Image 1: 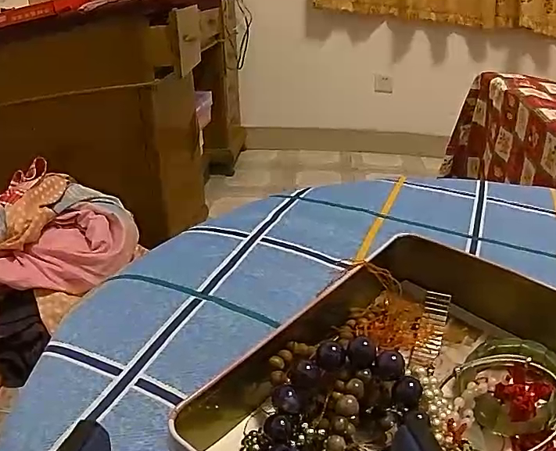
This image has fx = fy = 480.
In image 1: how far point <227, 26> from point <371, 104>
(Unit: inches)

30.6 in

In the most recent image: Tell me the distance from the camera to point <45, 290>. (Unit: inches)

38.6 in

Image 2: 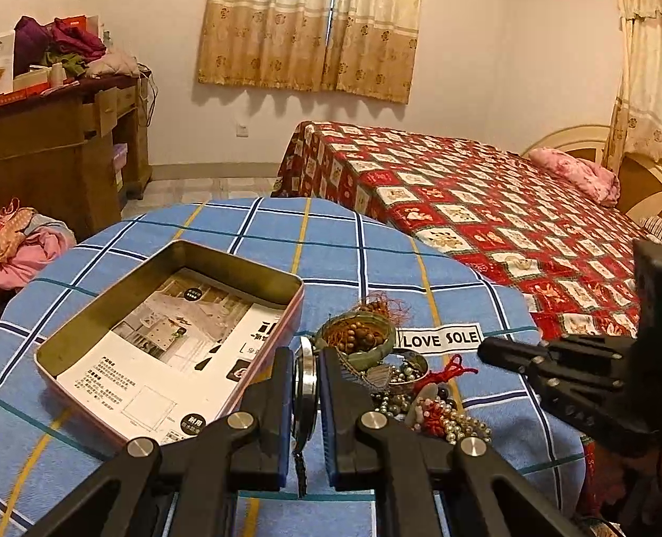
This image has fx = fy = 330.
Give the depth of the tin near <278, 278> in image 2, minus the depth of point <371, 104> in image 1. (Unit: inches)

-75.5 in

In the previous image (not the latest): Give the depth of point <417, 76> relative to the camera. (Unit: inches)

83.4 in

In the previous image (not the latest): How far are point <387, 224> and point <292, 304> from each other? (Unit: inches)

5.2 in

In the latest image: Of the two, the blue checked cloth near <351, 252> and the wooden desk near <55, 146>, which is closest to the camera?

the blue checked cloth

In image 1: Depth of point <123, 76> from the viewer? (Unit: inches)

41.9 in

